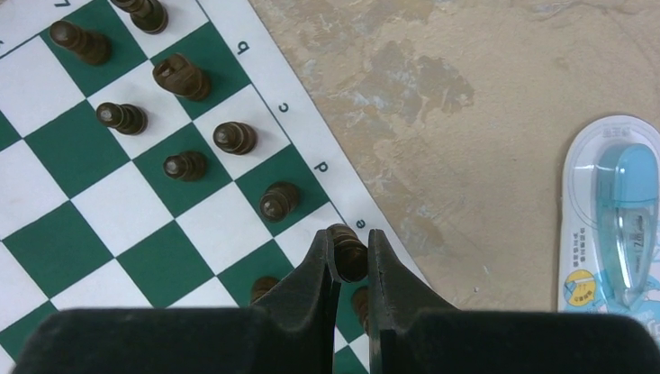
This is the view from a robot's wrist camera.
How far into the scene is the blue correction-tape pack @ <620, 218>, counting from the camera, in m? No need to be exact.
0.21 meters
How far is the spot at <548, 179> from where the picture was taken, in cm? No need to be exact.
22 centimeters
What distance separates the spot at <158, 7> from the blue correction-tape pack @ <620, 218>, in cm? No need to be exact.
27 centimeters
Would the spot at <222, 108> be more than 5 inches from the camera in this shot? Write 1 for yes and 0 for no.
1
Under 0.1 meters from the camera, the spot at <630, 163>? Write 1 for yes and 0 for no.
0
